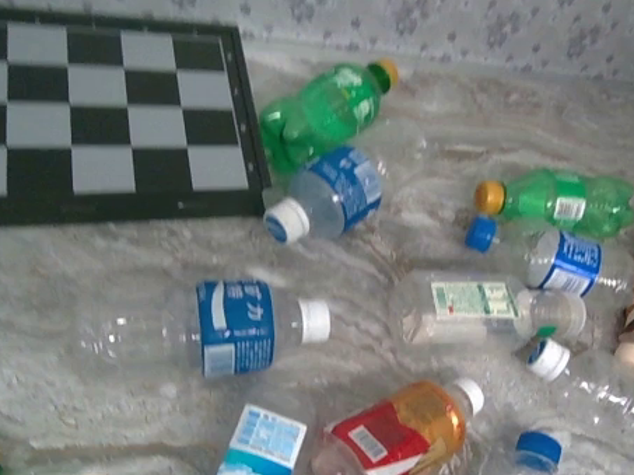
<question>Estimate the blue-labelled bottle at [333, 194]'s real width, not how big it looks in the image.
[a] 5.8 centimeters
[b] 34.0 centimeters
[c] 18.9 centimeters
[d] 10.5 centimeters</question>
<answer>a</answer>
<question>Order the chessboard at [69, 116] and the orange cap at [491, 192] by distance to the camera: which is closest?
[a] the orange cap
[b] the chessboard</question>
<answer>b</answer>
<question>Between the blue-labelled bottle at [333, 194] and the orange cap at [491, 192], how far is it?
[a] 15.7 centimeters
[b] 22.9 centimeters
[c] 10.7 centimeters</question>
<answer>a</answer>
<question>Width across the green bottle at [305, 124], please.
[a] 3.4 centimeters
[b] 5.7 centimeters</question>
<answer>b</answer>
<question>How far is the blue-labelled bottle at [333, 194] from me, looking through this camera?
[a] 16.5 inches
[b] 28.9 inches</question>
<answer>a</answer>
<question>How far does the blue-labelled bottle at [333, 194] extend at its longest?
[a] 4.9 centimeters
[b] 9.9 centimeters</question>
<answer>b</answer>
